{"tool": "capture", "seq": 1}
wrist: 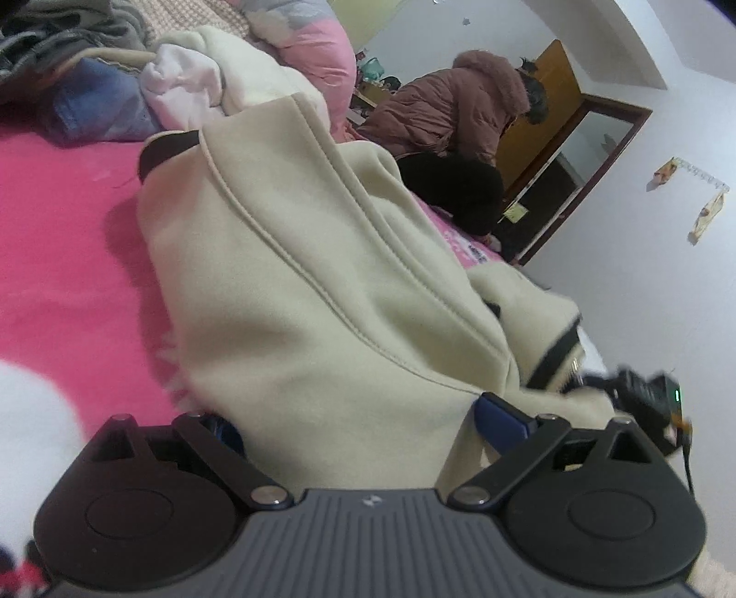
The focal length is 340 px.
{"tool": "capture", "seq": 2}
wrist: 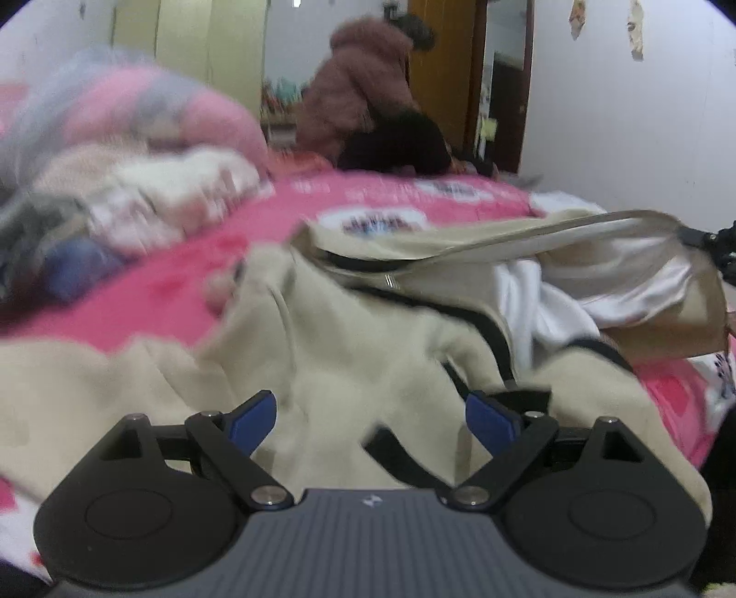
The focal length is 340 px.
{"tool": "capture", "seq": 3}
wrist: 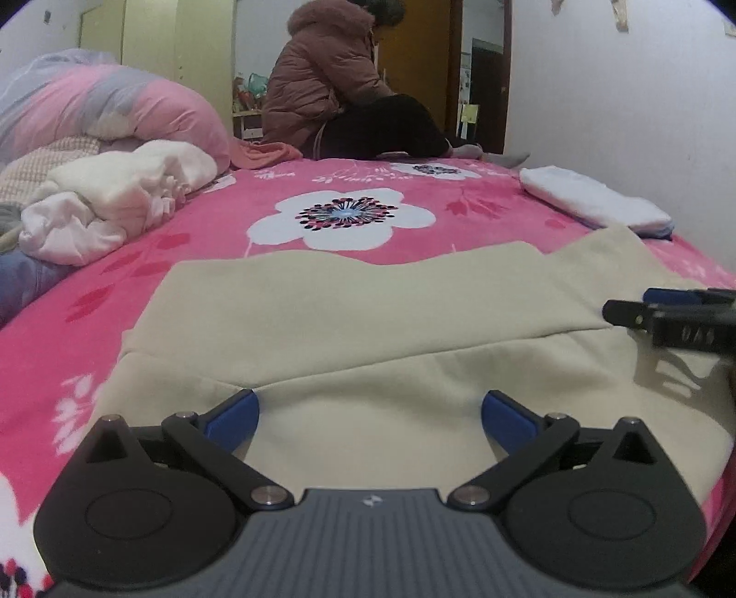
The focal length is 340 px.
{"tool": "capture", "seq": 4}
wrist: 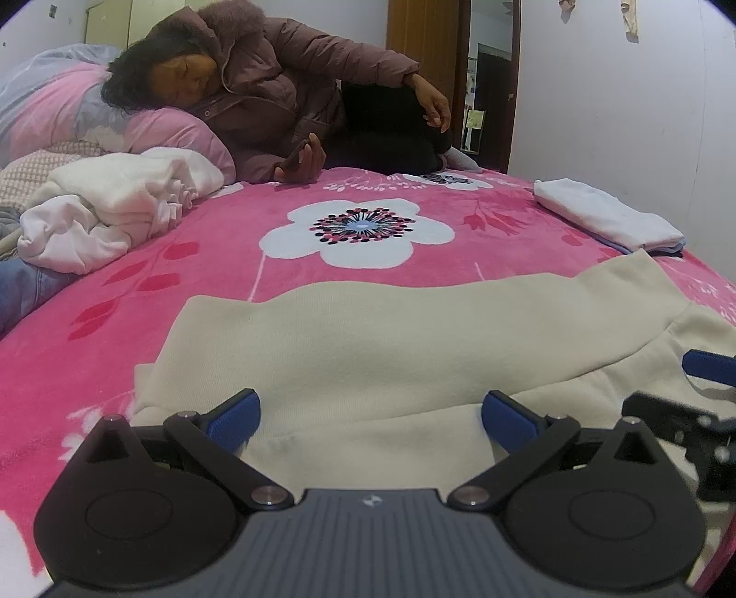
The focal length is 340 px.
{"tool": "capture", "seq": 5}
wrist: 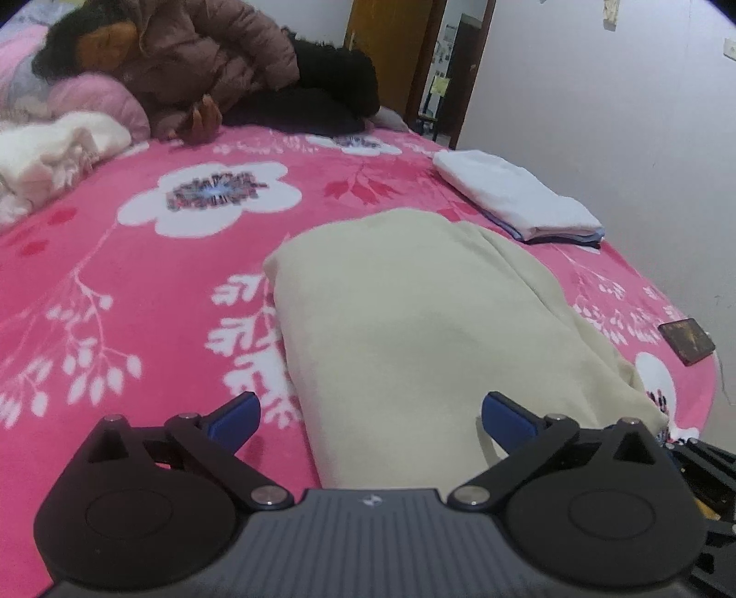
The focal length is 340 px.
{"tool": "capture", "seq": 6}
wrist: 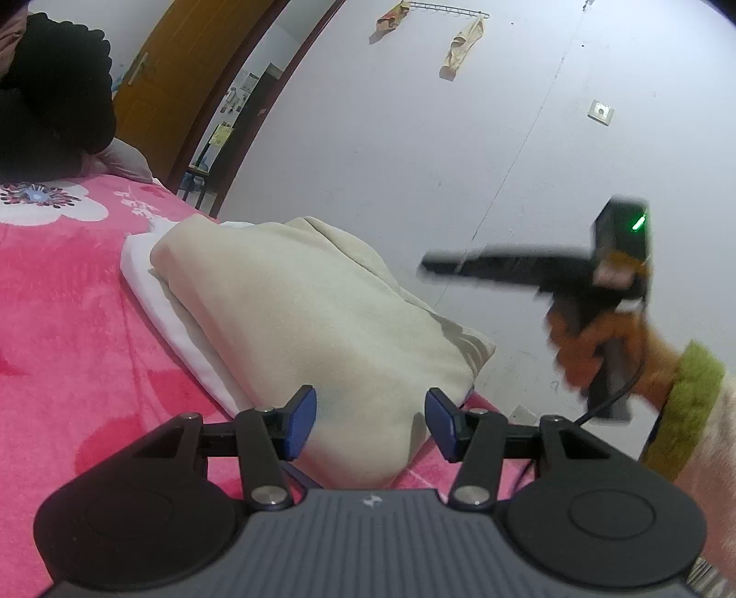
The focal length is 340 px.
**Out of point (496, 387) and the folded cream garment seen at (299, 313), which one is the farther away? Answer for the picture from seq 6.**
point (496, 387)

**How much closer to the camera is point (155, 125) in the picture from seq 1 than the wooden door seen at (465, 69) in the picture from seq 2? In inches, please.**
79.7

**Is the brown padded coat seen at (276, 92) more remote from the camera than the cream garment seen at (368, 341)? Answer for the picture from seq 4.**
Yes

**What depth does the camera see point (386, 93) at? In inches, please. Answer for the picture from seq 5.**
86.4

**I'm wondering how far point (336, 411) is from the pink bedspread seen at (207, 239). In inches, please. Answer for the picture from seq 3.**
12.9

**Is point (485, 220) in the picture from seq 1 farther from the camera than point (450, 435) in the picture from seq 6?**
Yes

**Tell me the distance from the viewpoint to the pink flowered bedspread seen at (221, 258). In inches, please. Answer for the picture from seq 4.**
13.6

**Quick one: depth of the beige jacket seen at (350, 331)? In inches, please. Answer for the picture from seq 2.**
9.5

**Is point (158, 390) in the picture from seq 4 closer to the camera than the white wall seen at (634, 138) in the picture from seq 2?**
Yes

